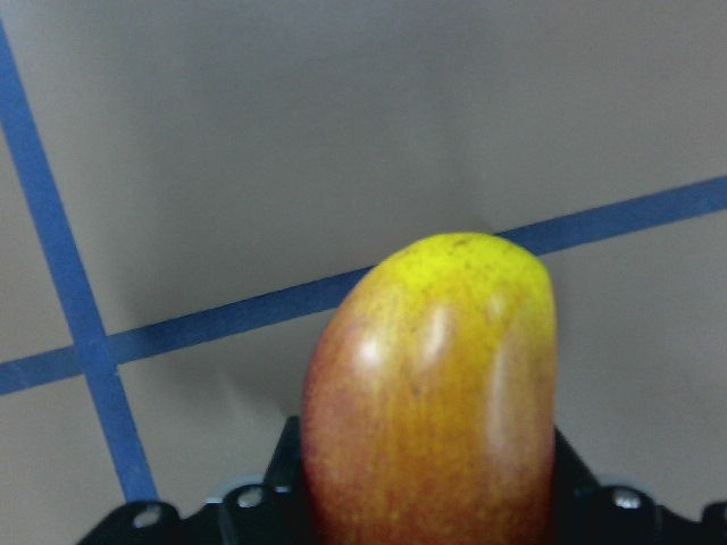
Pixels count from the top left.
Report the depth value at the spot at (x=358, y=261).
About 15.2 cm.

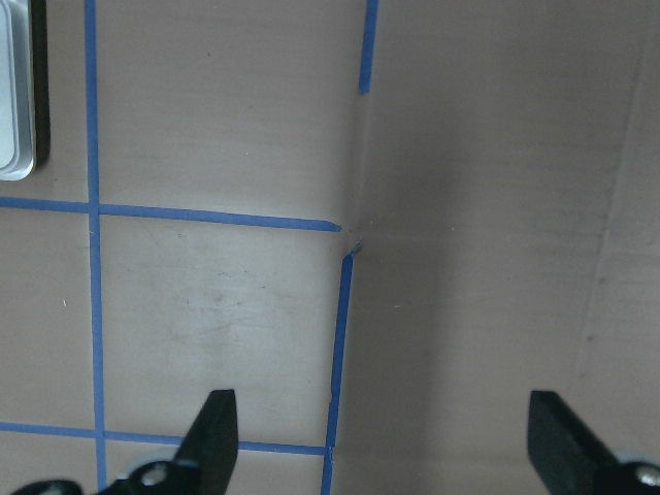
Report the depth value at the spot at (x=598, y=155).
About 42.8 cm.

